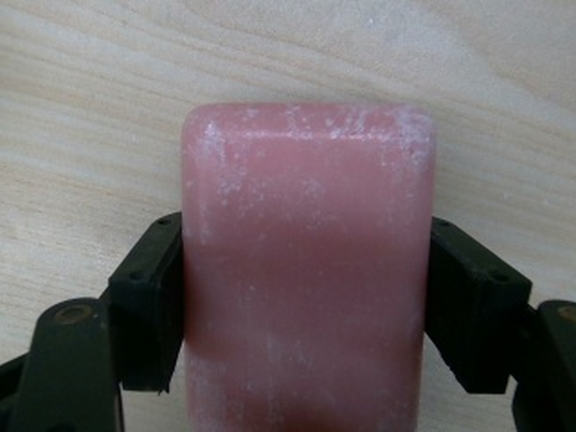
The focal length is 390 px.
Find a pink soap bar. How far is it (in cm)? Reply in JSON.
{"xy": [308, 175], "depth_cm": 7.3}
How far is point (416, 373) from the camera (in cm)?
8.0
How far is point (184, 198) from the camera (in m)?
0.079
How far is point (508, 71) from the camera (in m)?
0.101
